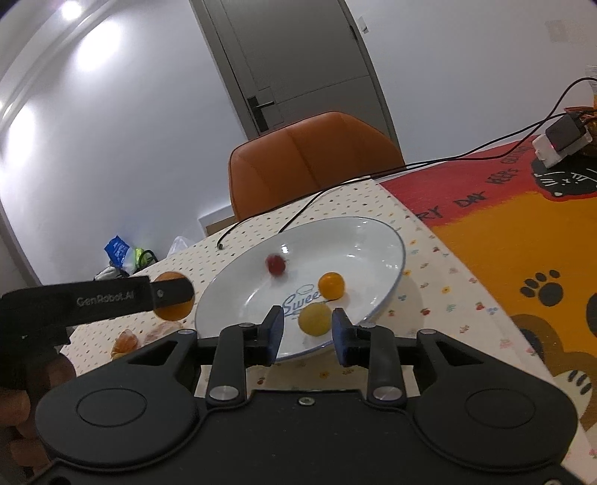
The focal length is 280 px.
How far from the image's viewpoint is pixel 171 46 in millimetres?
1259

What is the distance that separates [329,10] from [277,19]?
1.055ft

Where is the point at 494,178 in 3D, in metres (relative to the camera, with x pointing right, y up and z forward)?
(0.289, 0.106, 0.350)

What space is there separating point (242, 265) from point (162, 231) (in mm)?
1725

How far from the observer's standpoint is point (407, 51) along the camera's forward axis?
96.5 centimetres

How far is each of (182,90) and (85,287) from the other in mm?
1762

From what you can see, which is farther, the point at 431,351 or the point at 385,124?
the point at 385,124

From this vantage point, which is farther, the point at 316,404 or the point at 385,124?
the point at 385,124

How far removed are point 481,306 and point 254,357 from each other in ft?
0.543

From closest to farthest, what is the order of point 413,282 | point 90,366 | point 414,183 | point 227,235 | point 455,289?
point 455,289 → point 413,282 → point 90,366 → point 414,183 → point 227,235

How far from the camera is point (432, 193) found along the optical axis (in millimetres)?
385

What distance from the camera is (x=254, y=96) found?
4.785 feet

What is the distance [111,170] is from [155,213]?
0.482 meters

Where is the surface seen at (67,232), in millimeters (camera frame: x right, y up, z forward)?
(-2004, 119, 1695)

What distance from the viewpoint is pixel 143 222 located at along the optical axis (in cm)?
172.8

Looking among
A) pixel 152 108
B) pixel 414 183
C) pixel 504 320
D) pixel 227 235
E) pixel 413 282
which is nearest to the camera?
pixel 504 320

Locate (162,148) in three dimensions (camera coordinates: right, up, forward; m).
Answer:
(-0.929, 0.632, 1.540)

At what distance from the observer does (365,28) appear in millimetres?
1199

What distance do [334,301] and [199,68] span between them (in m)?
1.723

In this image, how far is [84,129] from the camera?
1395 millimetres

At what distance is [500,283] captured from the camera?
191 mm

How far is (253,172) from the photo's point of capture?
2.107ft

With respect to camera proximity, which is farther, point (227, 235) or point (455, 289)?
point (227, 235)
